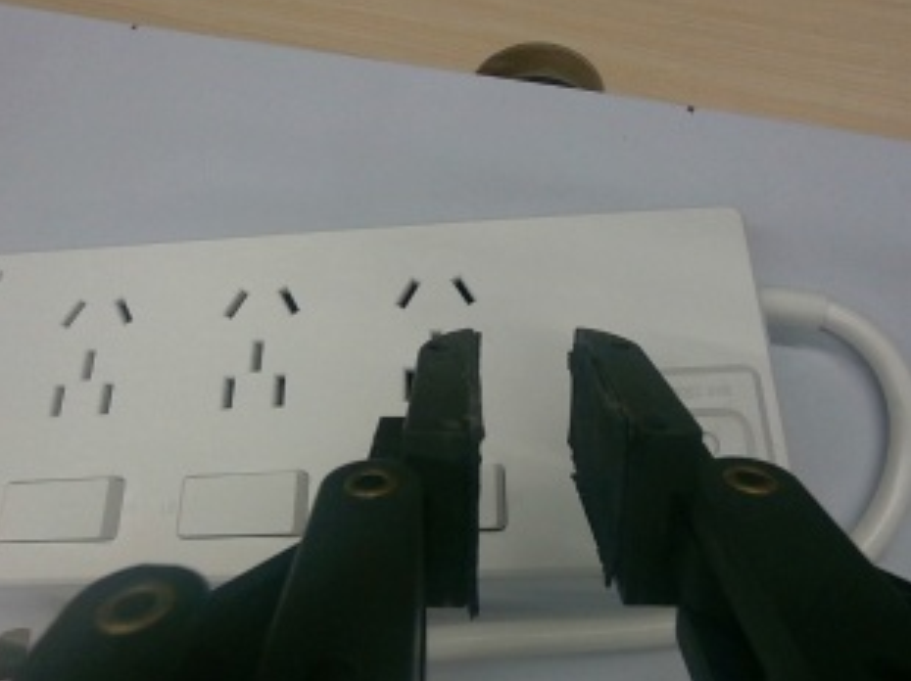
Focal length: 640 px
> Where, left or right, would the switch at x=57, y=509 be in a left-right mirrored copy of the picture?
right
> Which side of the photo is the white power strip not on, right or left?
right
